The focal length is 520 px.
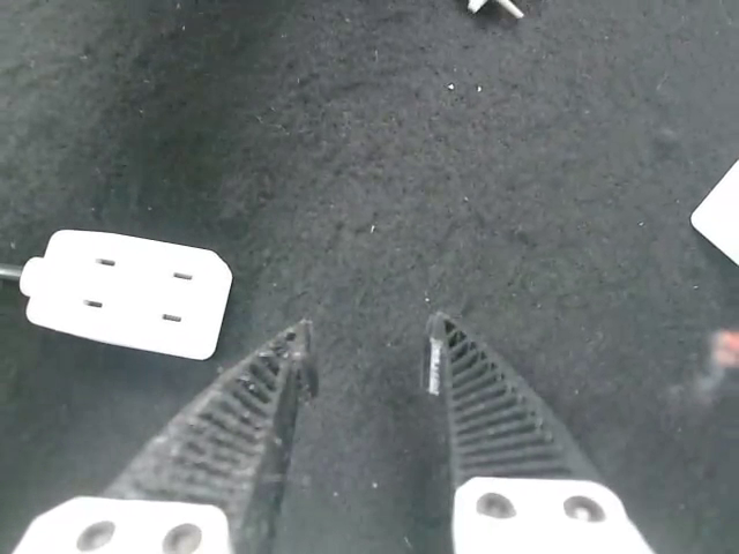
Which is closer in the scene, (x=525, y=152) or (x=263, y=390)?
(x=263, y=390)

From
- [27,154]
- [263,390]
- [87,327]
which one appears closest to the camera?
[263,390]

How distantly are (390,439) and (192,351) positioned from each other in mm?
63

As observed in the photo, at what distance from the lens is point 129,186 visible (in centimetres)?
16.9

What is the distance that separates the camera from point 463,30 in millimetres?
192

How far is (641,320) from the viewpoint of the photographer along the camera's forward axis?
0.563ft

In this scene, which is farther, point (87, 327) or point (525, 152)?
point (525, 152)

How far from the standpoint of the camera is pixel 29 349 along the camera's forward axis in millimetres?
155

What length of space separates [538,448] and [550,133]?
5.03 inches

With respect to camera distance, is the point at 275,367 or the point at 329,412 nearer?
the point at 275,367

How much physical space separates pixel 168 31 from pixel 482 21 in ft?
0.368

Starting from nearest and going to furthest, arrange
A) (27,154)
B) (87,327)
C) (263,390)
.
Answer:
1. (263,390)
2. (87,327)
3. (27,154)

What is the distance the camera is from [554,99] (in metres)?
0.188

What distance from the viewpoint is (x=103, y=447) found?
0.151 m

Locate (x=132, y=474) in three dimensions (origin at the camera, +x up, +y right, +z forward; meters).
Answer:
(-0.033, -0.037, 0.084)

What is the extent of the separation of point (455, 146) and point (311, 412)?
0.101 metres

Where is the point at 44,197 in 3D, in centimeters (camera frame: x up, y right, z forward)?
(2.3, -10.0, 16.6)

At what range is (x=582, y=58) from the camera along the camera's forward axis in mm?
193

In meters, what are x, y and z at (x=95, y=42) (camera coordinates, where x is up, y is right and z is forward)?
(0.077, -0.091, 0.179)

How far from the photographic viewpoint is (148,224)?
0.547 feet

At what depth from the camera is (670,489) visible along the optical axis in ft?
0.525

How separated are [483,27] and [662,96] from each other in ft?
0.229
